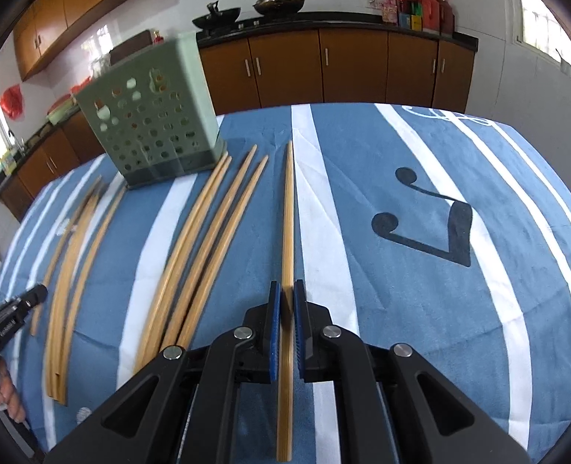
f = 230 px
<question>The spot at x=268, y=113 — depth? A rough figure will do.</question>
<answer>12 in</answer>
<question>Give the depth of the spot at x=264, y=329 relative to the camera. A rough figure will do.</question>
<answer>3 in</answer>
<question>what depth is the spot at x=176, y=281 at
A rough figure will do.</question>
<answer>6 in</answer>
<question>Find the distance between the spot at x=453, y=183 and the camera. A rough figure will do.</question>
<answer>7 in</answer>
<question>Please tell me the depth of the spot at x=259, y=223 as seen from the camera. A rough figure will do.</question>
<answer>7 in</answer>
